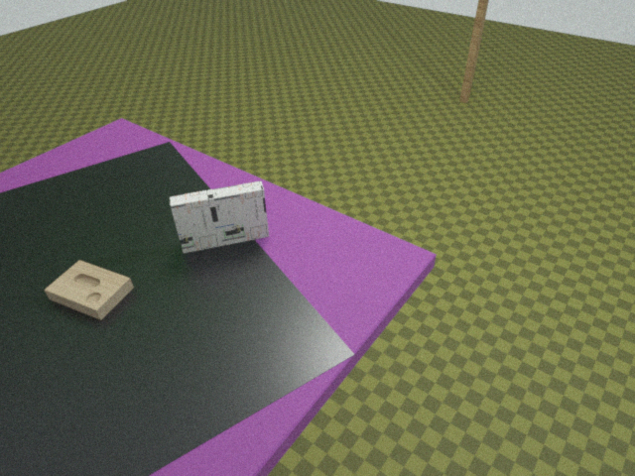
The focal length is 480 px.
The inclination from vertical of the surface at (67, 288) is 90 degrees.
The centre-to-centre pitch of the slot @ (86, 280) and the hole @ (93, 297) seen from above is 36 millimetres.
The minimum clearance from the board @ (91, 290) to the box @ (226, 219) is 84 millimetres.
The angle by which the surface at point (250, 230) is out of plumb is 0 degrees.
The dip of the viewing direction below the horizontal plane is 41 degrees.
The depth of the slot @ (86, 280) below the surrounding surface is 7 millimetres.
